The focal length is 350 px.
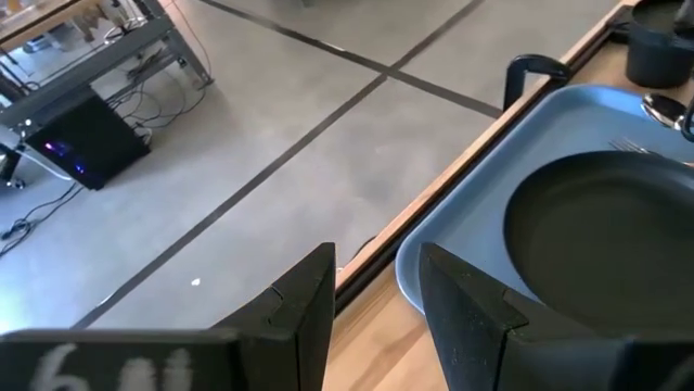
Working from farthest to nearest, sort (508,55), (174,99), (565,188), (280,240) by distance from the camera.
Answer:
(174,99)
(508,55)
(280,240)
(565,188)

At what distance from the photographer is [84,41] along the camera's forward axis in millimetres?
3285

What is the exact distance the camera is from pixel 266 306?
6.6 cm

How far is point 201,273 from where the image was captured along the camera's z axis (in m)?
1.737

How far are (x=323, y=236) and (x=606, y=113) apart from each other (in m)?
1.274

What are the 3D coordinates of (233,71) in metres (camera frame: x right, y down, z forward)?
(-0.972, -1.072, 2.937)

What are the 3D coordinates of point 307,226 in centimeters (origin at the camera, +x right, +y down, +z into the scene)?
(-20.5, 13.4, 172.4)

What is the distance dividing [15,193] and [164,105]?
132.4 cm

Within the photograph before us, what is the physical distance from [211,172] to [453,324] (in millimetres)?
2318

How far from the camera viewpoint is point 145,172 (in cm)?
242.1

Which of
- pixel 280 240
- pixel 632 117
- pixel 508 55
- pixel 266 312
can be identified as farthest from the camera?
pixel 508 55

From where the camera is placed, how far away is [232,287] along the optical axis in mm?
1630

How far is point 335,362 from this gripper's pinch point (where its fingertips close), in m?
0.371

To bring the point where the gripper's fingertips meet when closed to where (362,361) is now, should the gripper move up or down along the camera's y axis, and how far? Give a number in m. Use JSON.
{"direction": "down", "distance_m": 0.177}

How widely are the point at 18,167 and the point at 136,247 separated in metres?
1.979

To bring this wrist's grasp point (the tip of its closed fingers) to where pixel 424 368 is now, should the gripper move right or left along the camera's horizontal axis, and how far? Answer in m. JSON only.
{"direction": "right", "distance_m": 0.076}

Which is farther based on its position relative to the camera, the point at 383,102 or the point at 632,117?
the point at 383,102

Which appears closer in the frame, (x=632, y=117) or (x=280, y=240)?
(x=632, y=117)

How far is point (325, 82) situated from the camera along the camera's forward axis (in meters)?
2.441

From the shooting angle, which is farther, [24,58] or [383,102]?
[24,58]

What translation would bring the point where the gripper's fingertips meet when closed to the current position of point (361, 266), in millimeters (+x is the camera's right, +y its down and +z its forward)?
(7, 73, 371)

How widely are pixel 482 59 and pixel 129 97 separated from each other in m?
2.999

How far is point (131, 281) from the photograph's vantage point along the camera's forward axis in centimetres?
183.4

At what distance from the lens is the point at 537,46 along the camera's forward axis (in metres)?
2.023

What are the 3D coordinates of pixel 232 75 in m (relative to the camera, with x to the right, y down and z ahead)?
(-0.970, -1.024, 2.904)

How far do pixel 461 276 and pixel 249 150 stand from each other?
227.0cm

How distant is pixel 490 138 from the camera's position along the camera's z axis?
55.2 cm
